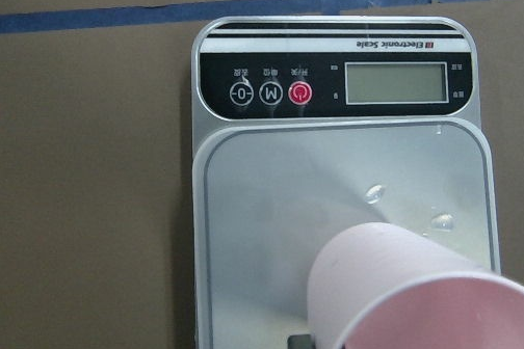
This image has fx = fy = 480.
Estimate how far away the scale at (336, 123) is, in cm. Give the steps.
Physical size ≈ 14.2 cm
Edges: (193, 185), (491, 179)
Size in pixels = √((491 - 193)² + (185 - 179)²) = 298 px
Distance from the camera = focal length × physical size / size in pixels = 480 × 14.2 / 298 = 22.9 cm
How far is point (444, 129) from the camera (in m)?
0.234
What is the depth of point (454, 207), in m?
0.232
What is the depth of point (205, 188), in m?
0.220
